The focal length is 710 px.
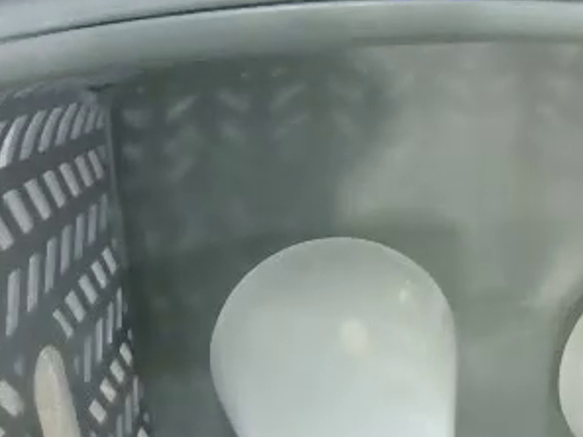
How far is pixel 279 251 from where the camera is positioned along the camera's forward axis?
9.46 inches

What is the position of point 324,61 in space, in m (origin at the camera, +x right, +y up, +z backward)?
(0.011, 0.050, -0.224)

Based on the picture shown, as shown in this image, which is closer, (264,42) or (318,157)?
(264,42)

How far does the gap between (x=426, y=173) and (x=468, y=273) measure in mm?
39

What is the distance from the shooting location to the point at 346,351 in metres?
0.188

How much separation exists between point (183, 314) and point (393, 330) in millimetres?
81

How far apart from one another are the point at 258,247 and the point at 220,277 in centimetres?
1.6

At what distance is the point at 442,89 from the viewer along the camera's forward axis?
8.96 inches

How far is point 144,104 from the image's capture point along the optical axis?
0.226 m

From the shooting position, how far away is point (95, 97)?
21.0cm

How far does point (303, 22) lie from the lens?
0.335 feet

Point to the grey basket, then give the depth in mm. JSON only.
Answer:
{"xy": [24, 234], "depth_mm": 157}

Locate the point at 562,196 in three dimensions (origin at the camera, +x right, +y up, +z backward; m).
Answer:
(0.094, 0.009, -0.238)

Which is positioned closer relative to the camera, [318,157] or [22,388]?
[22,388]

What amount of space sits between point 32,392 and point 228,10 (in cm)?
10.0

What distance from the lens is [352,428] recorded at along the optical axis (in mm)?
165

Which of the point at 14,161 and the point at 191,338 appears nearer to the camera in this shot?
the point at 14,161

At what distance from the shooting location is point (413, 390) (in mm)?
181
